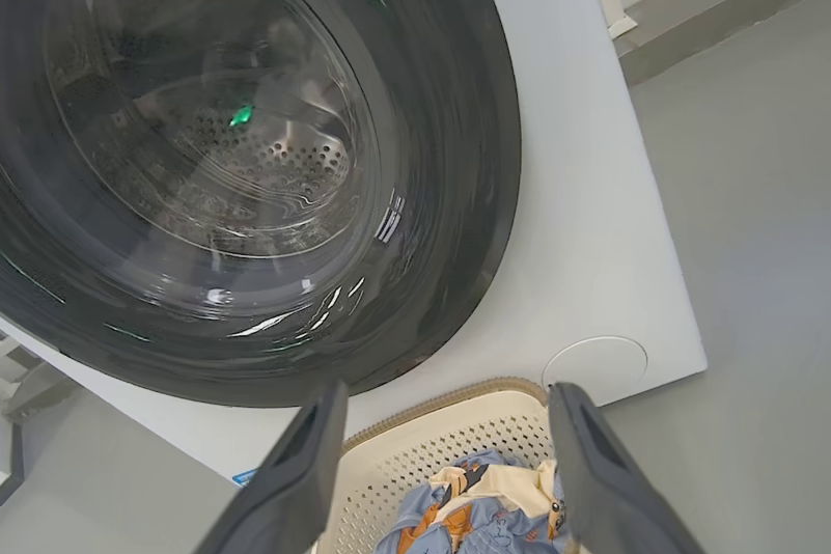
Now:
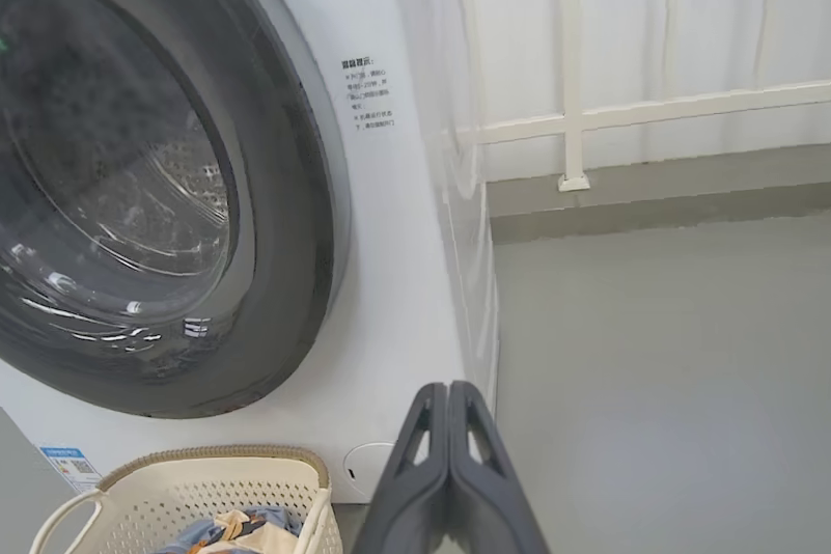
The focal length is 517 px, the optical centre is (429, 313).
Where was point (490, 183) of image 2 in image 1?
hidden
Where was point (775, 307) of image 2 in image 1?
out of view
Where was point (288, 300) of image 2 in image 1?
[461, 212]
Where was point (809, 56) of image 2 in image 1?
out of view
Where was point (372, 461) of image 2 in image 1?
[578, 365]
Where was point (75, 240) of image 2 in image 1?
[196, 255]
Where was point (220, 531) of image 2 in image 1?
[445, 490]
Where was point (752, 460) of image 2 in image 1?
out of view
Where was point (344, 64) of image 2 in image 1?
out of view
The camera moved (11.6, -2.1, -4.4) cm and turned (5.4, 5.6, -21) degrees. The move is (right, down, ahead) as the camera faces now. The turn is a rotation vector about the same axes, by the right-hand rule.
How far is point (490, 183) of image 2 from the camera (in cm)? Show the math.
Same point in image 1: hidden, so can't triangulate
Depth by eye ≈ 122.3 cm
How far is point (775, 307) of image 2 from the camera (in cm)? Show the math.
Same point in image 1: out of view, so can't triangulate
Depth by eye ≈ 81.8 cm
